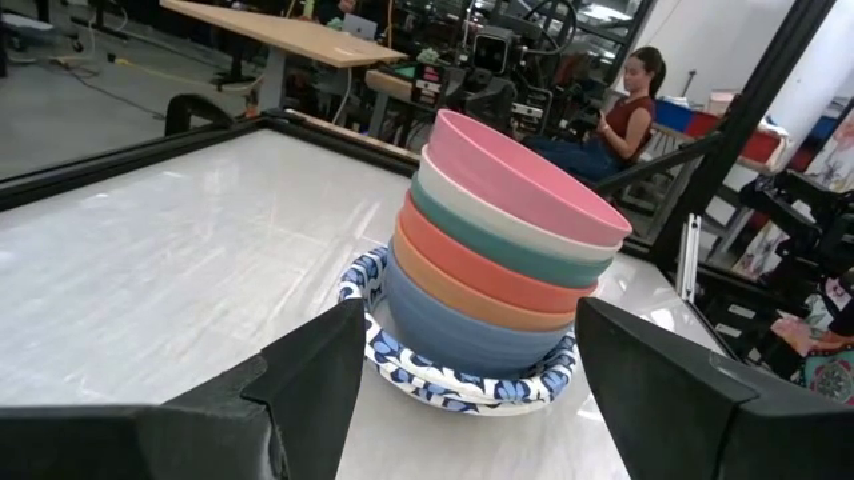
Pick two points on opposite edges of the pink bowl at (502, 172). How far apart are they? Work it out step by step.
Physical span ≈ 13.3 cm
Opposite edges: (432, 130), (618, 241)
Span in pixels = √((618 − 432)² + (241 − 130)²) = 217 px
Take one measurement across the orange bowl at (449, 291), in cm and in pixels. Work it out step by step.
Physical span ≈ 12.1 cm
Opposite edges: (394, 249), (552, 330)
Span in pixels = √((552 − 394)² + (330 − 249)²) = 178 px
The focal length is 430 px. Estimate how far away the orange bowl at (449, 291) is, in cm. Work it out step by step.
Distance from the camera = focal length × physical span ÷ span in pixels = 430 × 12.1 ÷ 178 = 29.2 cm
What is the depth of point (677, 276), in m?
0.754
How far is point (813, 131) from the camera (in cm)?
351.2
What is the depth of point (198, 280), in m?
0.363
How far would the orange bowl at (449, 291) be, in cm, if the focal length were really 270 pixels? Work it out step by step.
Distance from the camera = focal length × physical span ÷ span in pixels = 270 × 12.1 ÷ 178 = 18.4 cm
